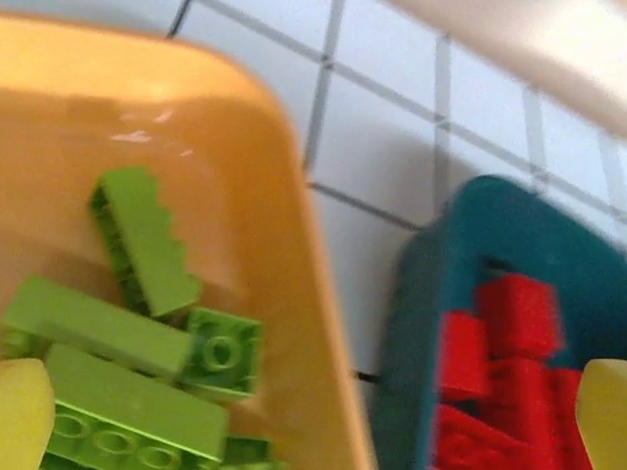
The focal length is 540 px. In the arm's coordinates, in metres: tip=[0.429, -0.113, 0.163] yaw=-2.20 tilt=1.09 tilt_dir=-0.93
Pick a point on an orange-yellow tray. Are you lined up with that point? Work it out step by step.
Orange-yellow tray: at (280, 216)
Going straight down, the gripper lands at: (154, 441)
Offset right in the picture ≈ 0.042 m
Offset up in the picture ≈ 0.094 m
Picture right, in the arm's axes = (cos(yaw), sin(yaw)) = (cos(-2.20), sin(-2.20)) = (-0.589, -0.808)
Picture up, in the arm's axes = (-sin(yaw), cos(yaw)) = (0.808, -0.589)
Move = offset right × picture right + offset up × picture up = 0.042 × (-0.589, -0.808) + 0.094 × (0.808, -0.589) = (0.051, -0.089) m
New position = tip + move = (0.429, -0.113) + (0.051, -0.089) = (0.480, -0.202) m
Length of the move = √(0.051² + (-0.089)²) = 0.103 m
Lined up (within 0.02 m)? 0.103 ≥ 0.02, so no
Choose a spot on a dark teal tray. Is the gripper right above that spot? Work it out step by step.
Dark teal tray: at (443, 270)
Going straight down, the gripper lands at: (154, 441)
Offset right in the picture ≈ 0.116 m
Offset up in the picture ≈ 0.077 m
Picture right, in the arm's axes = (cos(yaw), sin(yaw)) = (cos(-2.20), sin(-2.20)) = (-0.589, -0.808)
Picture up, in the arm's axes = (-sin(yaw), cos(yaw)) = (0.808, -0.589)
Move = offset right × picture right + offset up × picture up = 0.116 × (-0.589, -0.808) + 0.077 × (0.808, -0.589) = (-0.006, -0.139) m
New position = tip + move = (0.429, -0.113) + (-0.006, -0.139) = (0.423, -0.252) m
Length of the move = √((-0.006)² + (-0.139)²) = 0.139 m
Lined up (within 0.02 m)? 0.139 ≥ 0.02, so no
